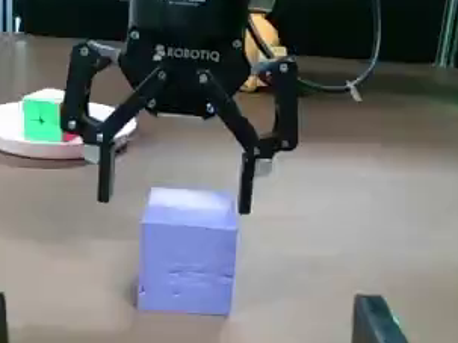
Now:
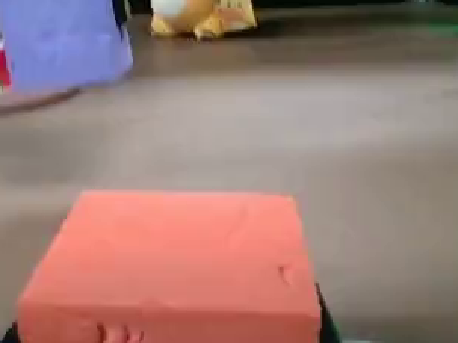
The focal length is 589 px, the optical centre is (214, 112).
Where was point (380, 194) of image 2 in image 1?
[409, 308]
